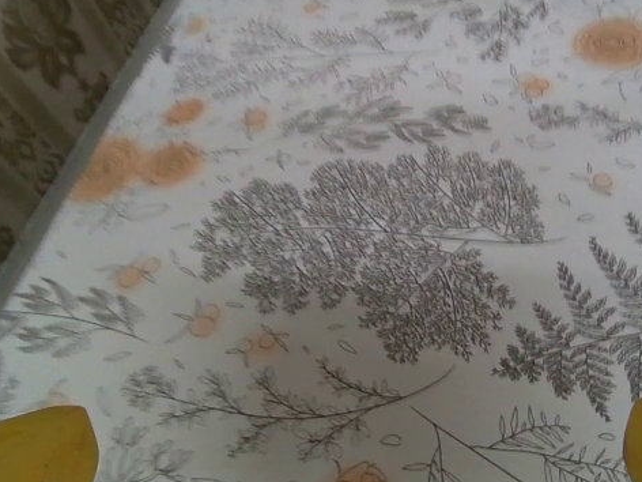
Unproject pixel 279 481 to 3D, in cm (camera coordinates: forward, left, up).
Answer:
(18.7, 1.4, -8.4)

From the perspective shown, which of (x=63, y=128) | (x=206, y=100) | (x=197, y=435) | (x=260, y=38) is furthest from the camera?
(x=63, y=128)

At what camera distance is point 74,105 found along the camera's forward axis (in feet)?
1.27

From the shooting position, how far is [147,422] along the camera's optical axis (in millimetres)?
209

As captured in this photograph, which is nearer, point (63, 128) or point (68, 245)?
point (68, 245)

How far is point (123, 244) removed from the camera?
0.26 meters

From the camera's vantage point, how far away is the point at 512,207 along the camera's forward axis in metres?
0.23

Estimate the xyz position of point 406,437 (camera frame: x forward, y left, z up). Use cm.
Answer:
(18.5, -3.0, -6.9)

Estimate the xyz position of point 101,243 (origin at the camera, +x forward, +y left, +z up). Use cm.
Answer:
(26.5, 10.8, -0.1)

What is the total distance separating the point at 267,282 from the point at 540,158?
13.6 cm

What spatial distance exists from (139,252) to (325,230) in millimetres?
91

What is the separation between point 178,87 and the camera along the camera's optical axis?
12.61 inches

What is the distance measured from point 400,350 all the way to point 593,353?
7.0cm

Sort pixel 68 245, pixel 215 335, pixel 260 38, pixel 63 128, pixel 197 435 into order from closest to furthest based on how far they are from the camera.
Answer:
pixel 197 435, pixel 215 335, pixel 68 245, pixel 260 38, pixel 63 128

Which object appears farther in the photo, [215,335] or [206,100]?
[206,100]

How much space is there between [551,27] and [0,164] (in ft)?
1.10

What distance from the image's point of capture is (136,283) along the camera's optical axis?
24.7cm

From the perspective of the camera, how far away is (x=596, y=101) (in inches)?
9.76

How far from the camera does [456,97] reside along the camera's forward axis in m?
0.27

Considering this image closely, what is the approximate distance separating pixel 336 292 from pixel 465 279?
53mm

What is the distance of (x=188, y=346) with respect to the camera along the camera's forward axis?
22.4 cm

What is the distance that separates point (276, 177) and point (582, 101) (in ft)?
0.51

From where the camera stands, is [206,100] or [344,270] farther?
[206,100]
